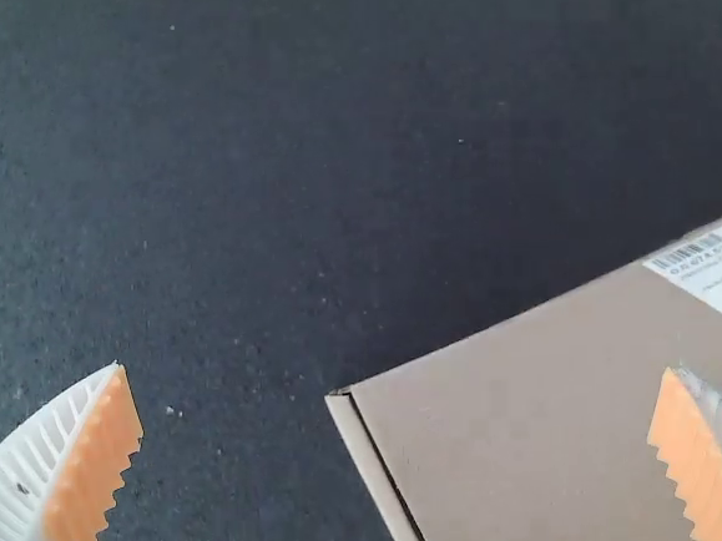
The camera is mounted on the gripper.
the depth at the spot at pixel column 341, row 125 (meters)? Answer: 0.293 m
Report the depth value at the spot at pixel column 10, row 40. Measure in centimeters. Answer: 30.0 cm
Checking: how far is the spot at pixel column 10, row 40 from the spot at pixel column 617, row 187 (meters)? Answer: 0.318 m
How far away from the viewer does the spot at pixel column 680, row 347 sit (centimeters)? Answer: 18.1 cm
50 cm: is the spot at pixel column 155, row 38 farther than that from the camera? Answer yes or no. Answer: No
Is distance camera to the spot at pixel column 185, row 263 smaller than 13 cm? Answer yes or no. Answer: No
